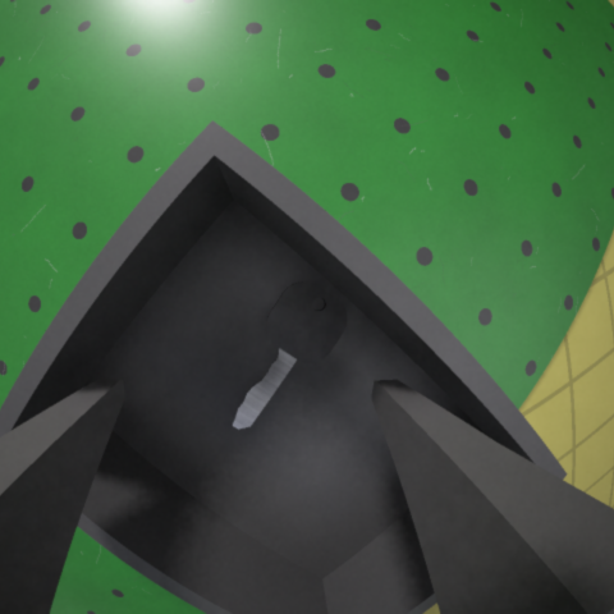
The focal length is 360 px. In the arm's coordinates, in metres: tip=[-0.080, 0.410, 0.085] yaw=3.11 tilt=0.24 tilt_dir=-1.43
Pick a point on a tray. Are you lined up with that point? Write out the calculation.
Tray: at (192, 369)
Spot straight below the gripper: (251, 371)
Error right in the image ≈ -0.018 m
Error up in the image ≈ 0.000 m
Image right, in the arm's axes = (cos(yaw), sin(yaw)) = (cos(3.11), sin(3.11)) = (-1.000, 0.032)
Image up, in the arm's axes = (-sin(yaw), cos(yaw)) = (-0.032, -1.000)
Move = error right × image right + error up × image up = -0.018 × (-1.000, 0.032) + 0.000 × (-0.032, -1.000) = (0.018, -0.001) m
Target = tip + move = (-0.080, 0.410) + (0.018, -0.001) = (-0.062, 0.409) m
Length of the move = √(0.018² + (-0.001)²) = 0.018 m
Lined up (within 0.02 m)? 0.018 < 0.02, so yes
